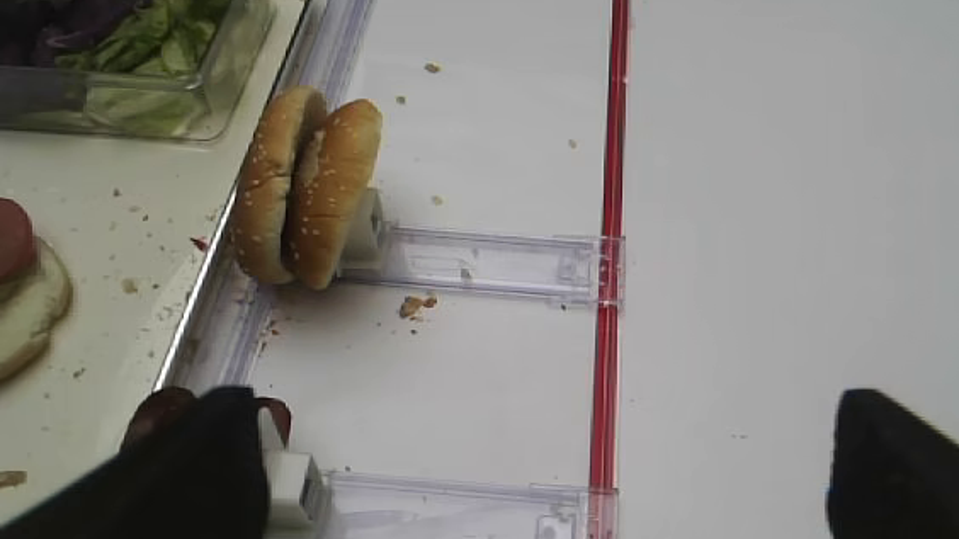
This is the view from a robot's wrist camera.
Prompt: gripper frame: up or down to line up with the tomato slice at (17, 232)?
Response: Down

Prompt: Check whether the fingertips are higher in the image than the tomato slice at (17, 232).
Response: No

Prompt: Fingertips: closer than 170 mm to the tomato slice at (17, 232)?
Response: No

